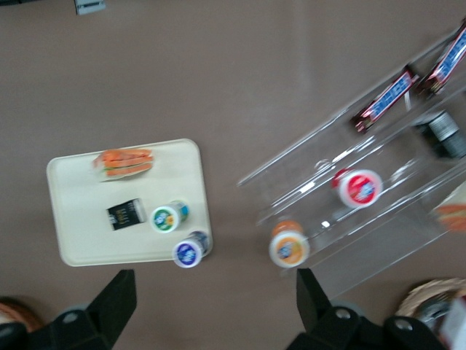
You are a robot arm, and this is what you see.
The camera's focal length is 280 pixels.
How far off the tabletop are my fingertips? 452 millimetres
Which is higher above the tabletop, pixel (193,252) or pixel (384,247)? pixel (193,252)
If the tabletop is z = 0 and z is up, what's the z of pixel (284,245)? 170 millimetres
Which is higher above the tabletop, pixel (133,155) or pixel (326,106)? pixel (133,155)
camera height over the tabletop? 599 millimetres
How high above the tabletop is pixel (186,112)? 0 millimetres
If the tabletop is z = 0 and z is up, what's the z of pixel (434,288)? 41 millimetres
